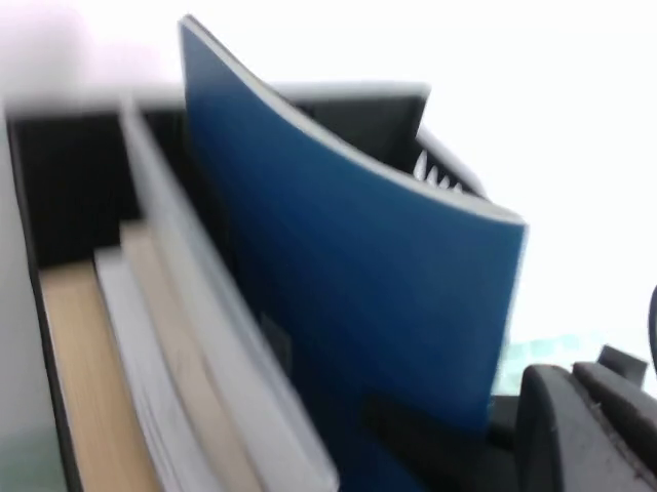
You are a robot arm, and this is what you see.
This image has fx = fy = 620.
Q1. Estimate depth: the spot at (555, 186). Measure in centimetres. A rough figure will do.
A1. 61 centimetres

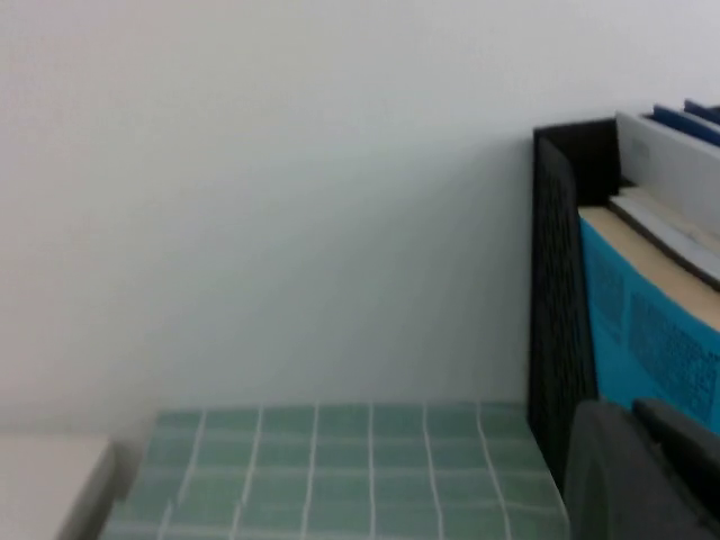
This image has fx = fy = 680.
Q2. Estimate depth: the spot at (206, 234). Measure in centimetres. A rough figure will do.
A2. 56 centimetres

